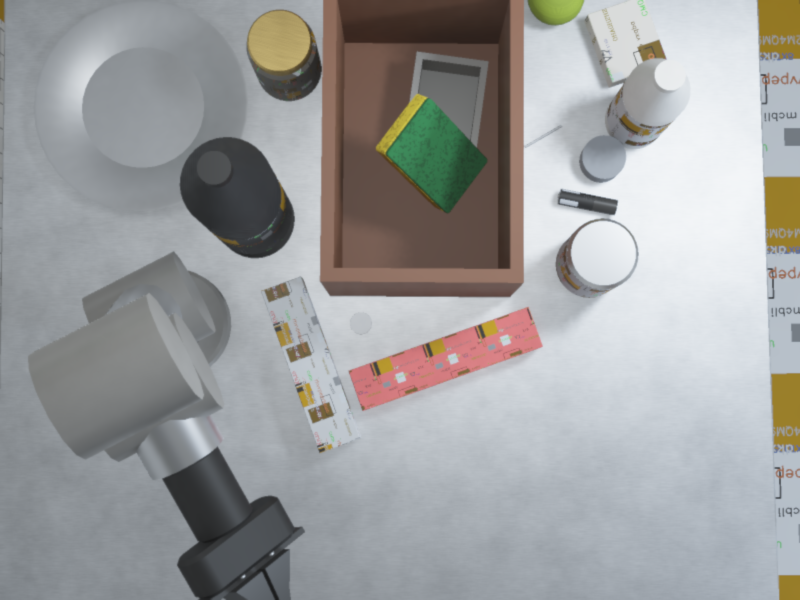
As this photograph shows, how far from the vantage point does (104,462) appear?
4.619ft

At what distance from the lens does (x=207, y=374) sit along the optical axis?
1.085 m

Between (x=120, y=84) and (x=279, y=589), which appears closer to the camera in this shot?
(x=279, y=589)

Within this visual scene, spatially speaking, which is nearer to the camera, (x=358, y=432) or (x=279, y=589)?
(x=279, y=589)

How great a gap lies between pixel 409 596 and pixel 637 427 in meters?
0.311

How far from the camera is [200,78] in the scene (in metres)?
1.438

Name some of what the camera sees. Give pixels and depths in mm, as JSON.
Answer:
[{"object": "box", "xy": [623, 39], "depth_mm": 1417}, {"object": "bottle", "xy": [648, 102], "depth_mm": 1278}]

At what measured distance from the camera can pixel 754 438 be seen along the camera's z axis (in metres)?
1.407

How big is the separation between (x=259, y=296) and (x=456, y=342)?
8.94 inches

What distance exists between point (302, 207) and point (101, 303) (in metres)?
0.291

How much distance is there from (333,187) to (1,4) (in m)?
1.260

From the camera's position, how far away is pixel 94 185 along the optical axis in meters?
1.420

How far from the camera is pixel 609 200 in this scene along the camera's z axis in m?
1.412

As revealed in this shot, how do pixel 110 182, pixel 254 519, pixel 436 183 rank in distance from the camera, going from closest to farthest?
pixel 254 519 < pixel 436 183 < pixel 110 182

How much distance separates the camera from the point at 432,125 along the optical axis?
4.288ft

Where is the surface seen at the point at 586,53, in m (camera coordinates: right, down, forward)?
(0.210, -0.278, 1.443)

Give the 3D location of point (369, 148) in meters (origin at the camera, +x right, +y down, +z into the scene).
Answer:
(-0.034, -0.170, 1.432)

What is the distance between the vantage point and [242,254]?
1.401m
